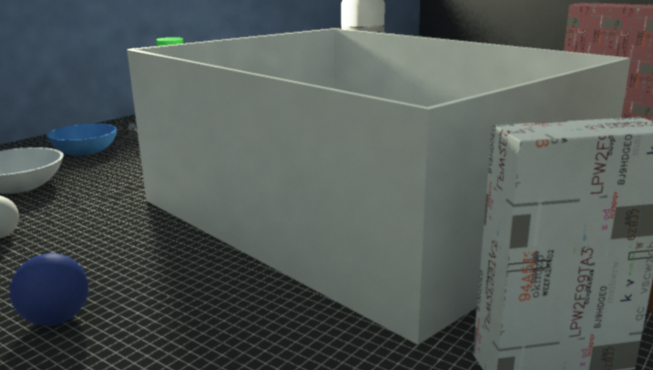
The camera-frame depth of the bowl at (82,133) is ninety-three centimetres.
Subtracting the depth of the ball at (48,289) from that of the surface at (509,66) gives twenty-two centimetres.
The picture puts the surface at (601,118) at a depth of fifty-six centimetres.
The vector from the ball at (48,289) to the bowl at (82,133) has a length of fifty-four centimetres.
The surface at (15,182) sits seventy-one centimetres from the camera.
